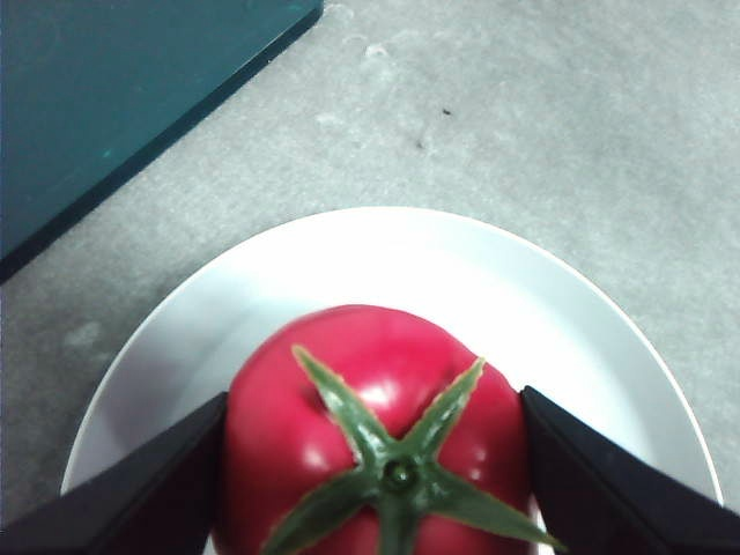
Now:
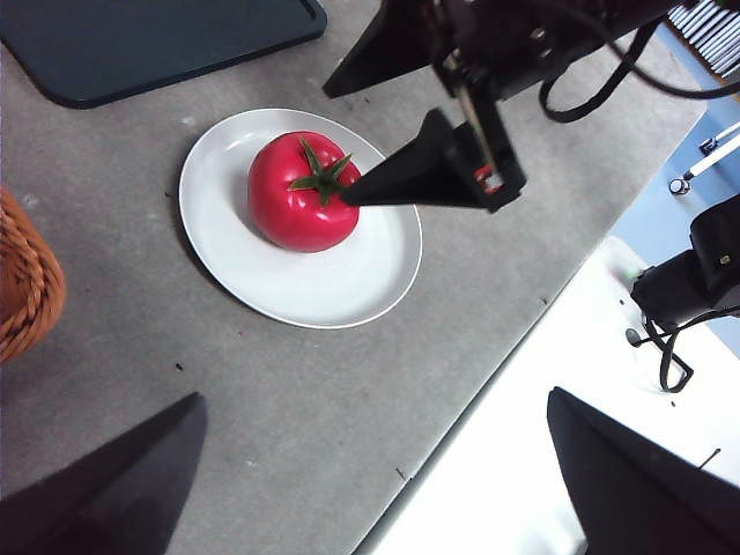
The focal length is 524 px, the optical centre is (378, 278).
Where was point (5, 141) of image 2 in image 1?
out of view
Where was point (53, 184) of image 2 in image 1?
out of view
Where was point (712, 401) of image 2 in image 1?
out of view
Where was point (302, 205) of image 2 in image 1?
out of view
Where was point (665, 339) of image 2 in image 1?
out of view
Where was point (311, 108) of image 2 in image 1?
[341, 181]
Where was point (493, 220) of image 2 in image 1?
out of view
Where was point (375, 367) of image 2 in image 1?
out of view
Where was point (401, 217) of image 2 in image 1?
[615, 371]
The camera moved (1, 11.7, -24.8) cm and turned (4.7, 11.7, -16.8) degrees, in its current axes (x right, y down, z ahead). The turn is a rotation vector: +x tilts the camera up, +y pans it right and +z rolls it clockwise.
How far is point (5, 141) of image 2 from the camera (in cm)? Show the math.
In image 1: out of view, so can't triangulate
Depth by eye ≈ 33.0 cm
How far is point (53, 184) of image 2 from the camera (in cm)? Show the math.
In image 1: out of view, so can't triangulate
Depth by eye ≈ 33.3 cm
